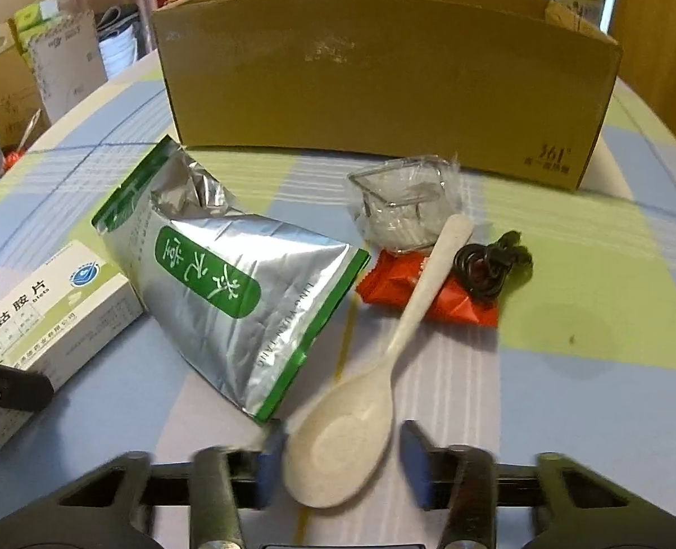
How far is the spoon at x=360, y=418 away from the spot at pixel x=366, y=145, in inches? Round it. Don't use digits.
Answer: nine inches
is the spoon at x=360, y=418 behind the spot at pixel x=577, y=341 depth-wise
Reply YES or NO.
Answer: NO
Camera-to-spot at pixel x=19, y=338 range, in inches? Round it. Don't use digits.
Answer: six inches
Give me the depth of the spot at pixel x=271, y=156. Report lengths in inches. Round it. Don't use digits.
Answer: thirteen inches
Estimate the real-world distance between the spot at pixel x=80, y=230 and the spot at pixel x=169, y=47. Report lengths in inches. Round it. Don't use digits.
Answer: six inches
